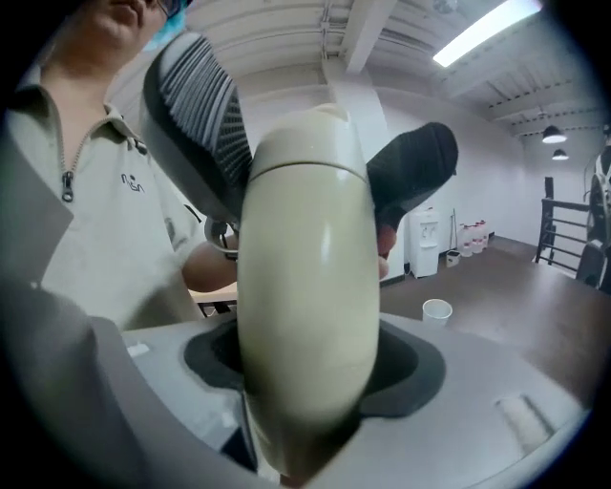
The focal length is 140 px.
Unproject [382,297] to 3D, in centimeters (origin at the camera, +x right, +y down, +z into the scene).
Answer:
(80.0, 62.6, 144.1)

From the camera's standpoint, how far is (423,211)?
138.9 centimetres

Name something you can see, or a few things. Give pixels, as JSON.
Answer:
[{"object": "travel cup", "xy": [305, 286]}]

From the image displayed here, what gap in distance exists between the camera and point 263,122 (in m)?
1.352

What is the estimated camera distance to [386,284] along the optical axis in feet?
5.228

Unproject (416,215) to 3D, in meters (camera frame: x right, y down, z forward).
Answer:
(1.228, -0.297, 1.426)

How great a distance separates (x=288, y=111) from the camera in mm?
1326

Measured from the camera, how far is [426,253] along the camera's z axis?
1.457m

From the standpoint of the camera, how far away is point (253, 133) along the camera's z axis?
1.381 metres

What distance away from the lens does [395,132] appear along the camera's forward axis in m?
1.389

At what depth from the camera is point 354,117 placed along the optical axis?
1.150 metres
